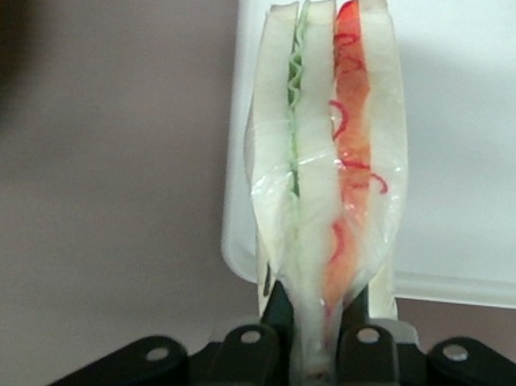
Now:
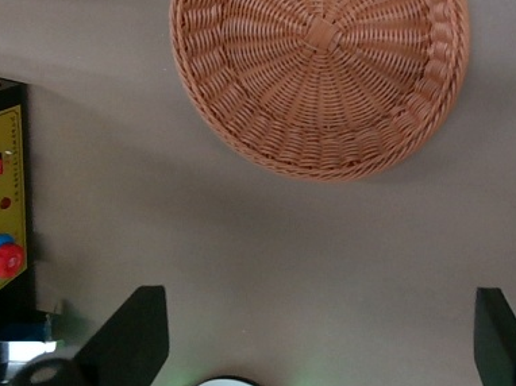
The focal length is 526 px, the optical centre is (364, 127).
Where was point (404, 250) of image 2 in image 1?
[21, 279]
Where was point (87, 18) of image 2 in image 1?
out of view
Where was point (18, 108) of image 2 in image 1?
out of view
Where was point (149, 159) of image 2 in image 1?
out of view
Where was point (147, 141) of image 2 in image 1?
out of view
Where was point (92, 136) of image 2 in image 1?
out of view
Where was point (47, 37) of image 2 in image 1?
out of view
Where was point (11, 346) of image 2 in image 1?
out of view
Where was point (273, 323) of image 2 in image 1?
out of view
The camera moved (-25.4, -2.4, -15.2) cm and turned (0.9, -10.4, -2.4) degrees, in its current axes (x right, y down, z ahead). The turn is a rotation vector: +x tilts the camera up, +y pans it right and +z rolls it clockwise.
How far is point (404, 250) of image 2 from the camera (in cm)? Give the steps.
Match in image 1: (21, 279)
Lens distortion: small
Without the rotation = (21, 279) rotated by (-0.9, 10.4, 2.4) degrees = (137, 262)
Disparity in x = 137 - 404 = -267 px
Pixels from centre = 137 - 364 = -227 px
Depth = (focal length * move right - pixels from centre * move ahead) / disparity = (526 * (-25.4) - (-227) * (-15.2)) / (-267) = (-13360.4 - 3450.4) / (-267) = -16810.8 / (-267) = 63.0 cm
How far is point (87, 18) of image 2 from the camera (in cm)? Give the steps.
Match in image 1: out of view, so can't triangulate
Depth by eye ≈ 58.7 cm
